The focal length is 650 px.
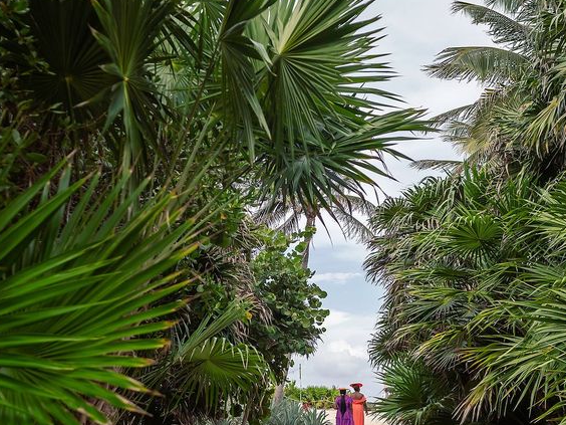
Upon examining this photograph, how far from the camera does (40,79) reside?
367 centimetres

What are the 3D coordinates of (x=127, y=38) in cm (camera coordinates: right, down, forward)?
(-79, -88, 331)

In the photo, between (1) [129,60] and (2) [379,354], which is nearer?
(1) [129,60]

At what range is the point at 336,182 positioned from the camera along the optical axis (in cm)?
488

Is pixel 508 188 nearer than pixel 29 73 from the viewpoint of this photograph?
No

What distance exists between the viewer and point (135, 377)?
167 inches

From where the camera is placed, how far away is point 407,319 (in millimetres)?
9464

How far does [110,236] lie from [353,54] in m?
2.74

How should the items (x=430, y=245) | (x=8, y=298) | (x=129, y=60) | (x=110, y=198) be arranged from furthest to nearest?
(x=430, y=245), (x=129, y=60), (x=110, y=198), (x=8, y=298)

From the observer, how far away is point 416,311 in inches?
351

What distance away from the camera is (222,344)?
227 inches

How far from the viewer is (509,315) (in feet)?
24.3

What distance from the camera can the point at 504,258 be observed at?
8161 mm

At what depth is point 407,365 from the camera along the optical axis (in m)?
9.79

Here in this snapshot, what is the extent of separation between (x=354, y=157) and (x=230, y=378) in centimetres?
259

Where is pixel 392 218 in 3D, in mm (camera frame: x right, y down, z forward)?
(2032, 111, 12104)

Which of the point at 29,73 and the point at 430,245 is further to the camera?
the point at 430,245

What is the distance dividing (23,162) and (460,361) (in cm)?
588

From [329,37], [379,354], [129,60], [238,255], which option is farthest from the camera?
[379,354]

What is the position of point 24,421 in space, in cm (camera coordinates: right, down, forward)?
(-78, 63, 197)

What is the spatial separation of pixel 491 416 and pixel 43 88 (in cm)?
688

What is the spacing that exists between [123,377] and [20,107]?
1633mm

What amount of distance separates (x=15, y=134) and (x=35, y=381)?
1317 millimetres
